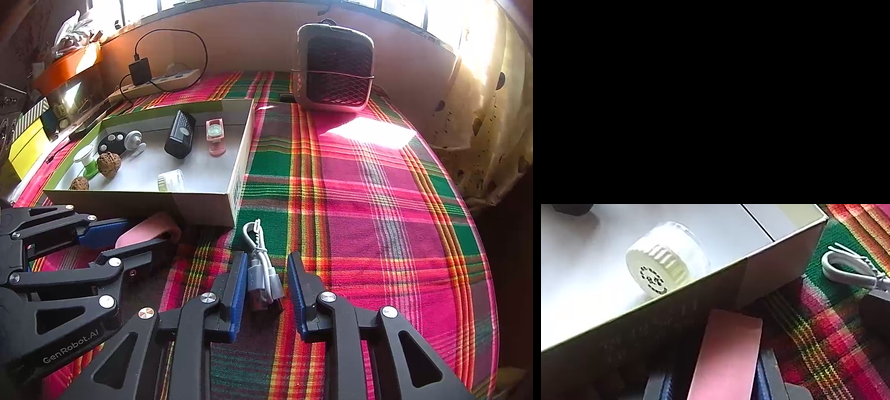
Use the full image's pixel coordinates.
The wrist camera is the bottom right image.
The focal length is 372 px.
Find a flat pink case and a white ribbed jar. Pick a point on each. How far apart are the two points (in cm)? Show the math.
Flat pink case: pixel (720, 383), depth ≈ 10.2 cm
White ribbed jar: pixel (666, 260), depth ≈ 12.1 cm
Difference across the image ≈ 3.9 cm
Depth difference = 12.1 − 10.2 = 1.9 cm
Total distance = √(difference across the image² + depth difference²) = √(3.9² + 1.9²) = 4.3 cm
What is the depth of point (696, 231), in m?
0.165
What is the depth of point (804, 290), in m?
0.151
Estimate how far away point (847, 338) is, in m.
0.139
